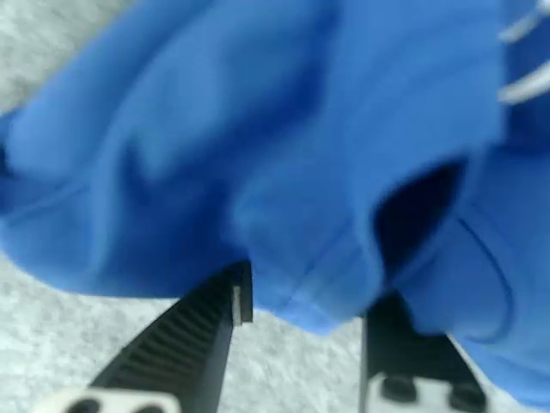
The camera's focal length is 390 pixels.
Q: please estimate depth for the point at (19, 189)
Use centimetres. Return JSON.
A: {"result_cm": 11.5}
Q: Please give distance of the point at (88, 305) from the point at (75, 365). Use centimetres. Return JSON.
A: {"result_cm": 3.1}
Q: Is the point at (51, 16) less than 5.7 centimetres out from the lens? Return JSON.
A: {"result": false}
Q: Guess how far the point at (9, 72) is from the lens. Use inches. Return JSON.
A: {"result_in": 4.7}
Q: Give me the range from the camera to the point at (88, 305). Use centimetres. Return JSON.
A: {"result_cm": 14.7}
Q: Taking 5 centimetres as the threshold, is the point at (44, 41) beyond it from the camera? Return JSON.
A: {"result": true}
